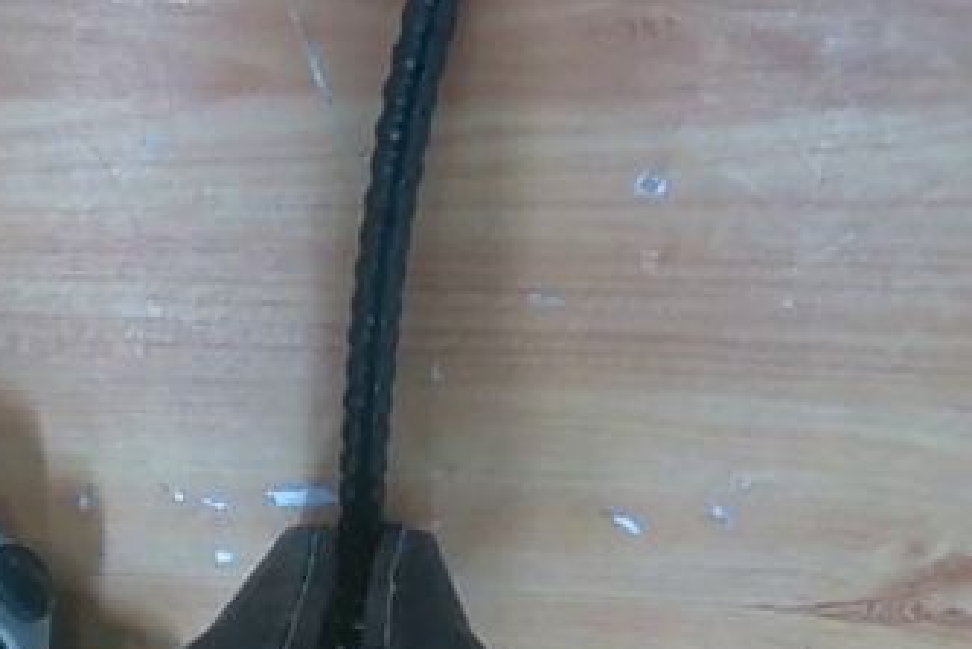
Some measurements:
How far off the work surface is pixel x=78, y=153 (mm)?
0
